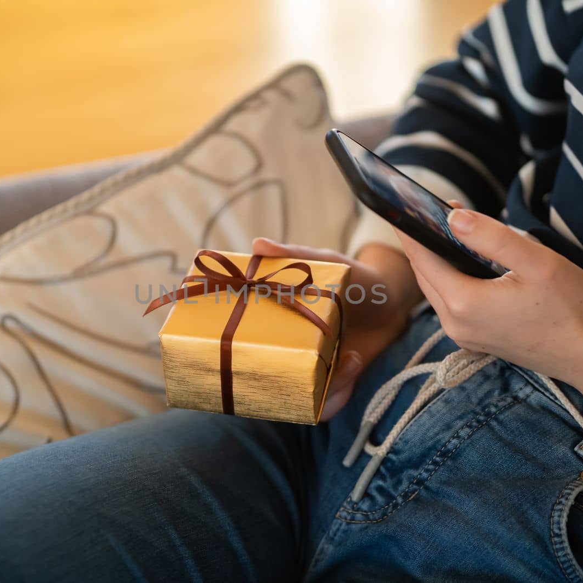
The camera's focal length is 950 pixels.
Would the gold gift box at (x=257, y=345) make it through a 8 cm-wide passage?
No.

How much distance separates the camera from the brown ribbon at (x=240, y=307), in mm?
615 mm.

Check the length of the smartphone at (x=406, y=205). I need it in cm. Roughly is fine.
13 cm.

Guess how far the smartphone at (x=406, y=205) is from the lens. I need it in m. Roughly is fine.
0.56 m.

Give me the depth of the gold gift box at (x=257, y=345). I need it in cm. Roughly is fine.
59 cm.

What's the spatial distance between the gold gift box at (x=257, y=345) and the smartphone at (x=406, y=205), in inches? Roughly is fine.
5 in.

